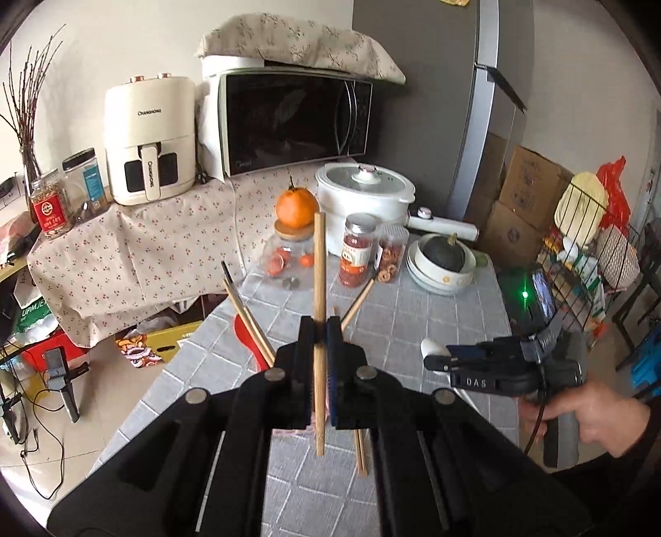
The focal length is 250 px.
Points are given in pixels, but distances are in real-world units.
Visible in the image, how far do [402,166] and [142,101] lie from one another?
2.716 feet

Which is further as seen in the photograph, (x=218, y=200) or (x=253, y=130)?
(x=218, y=200)

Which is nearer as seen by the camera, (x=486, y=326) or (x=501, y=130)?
(x=486, y=326)

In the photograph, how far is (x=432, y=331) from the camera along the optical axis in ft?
1.455

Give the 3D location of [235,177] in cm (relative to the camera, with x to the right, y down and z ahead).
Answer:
(-21.3, -20.9, 59.6)

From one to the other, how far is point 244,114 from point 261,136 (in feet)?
0.233

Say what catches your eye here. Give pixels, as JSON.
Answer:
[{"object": "chopstick", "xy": [318, 289]}]

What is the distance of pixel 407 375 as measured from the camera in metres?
0.370

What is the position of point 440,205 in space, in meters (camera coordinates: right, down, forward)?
(0.413, -0.188, 0.785)

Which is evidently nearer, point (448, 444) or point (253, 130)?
point (448, 444)

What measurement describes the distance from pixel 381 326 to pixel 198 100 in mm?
666

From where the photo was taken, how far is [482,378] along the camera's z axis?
157mm

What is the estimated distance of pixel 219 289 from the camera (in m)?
0.636

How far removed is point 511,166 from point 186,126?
4.071 feet

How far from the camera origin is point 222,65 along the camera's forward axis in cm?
41.0

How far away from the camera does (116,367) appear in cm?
53.0

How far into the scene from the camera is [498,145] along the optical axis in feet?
2.733

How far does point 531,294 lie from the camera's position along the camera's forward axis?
14.0 cm
